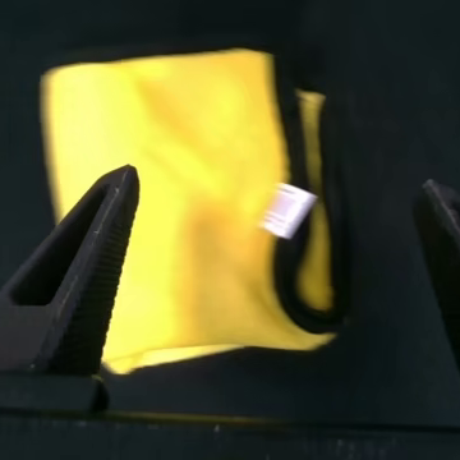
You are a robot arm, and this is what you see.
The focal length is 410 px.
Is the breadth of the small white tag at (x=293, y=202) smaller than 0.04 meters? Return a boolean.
true

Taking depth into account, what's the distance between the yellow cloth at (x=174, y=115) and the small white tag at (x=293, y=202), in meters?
The distance separating the yellow cloth at (x=174, y=115) and the small white tag at (x=293, y=202) is roughly 0.073 meters.

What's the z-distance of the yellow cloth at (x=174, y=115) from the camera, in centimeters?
The estimated depth of the yellow cloth at (x=174, y=115) from the camera is 20.6 centimeters.

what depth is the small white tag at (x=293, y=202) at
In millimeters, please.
Seen from the camera, the small white tag at (x=293, y=202) lies at a depth of 200 millimeters.

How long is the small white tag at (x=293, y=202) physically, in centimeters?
The length of the small white tag at (x=293, y=202) is about 2.5 centimeters.

